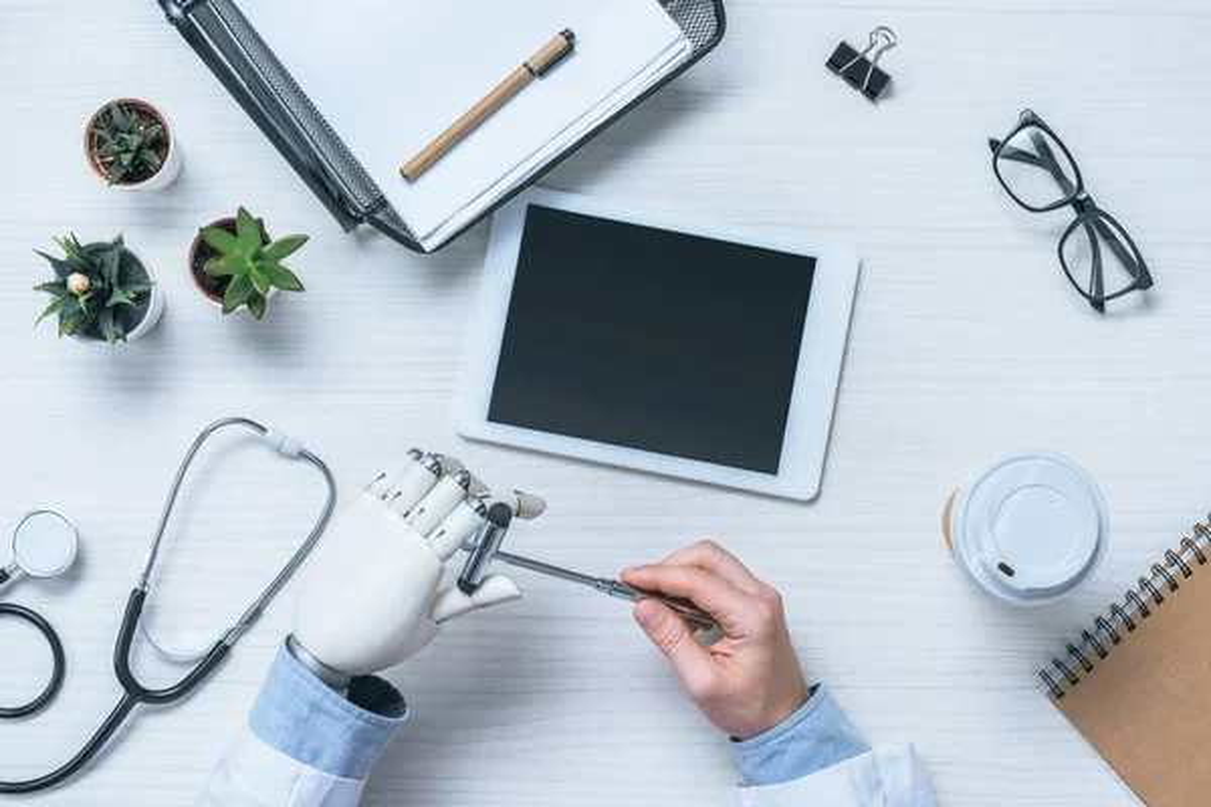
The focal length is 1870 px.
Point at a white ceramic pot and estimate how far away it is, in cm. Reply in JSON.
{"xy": [164, 168], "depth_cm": 115.3}
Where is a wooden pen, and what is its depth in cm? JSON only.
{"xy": [491, 103], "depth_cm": 114.9}
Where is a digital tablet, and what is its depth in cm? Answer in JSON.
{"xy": [656, 343], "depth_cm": 118.7}
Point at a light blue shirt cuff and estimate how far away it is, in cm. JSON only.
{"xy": [325, 719], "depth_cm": 109.9}
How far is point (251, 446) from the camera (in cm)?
118.7
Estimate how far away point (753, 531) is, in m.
1.193
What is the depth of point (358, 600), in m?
1.071
